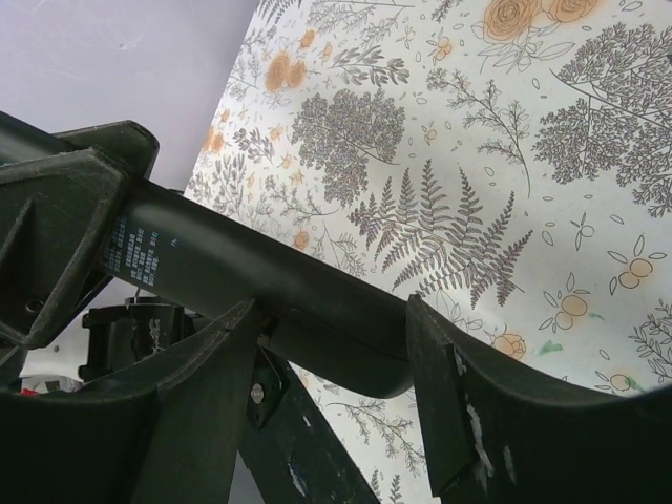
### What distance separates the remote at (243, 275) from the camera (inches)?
5.7 in.

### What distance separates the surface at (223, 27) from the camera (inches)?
21.8 in.

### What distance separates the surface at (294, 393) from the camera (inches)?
15.3 in.

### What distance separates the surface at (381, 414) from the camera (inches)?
12.2 in.

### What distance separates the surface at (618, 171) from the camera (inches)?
8.5 in.

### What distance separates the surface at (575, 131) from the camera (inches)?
9.2 in.

